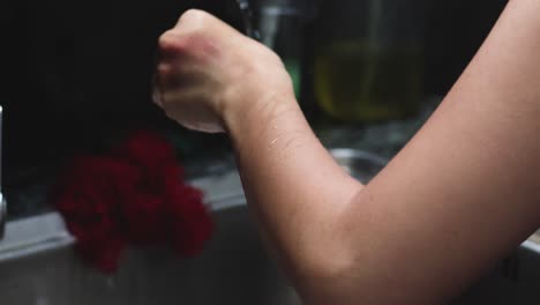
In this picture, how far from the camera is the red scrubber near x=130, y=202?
0.890 metres.
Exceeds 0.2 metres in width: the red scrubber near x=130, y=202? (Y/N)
N.
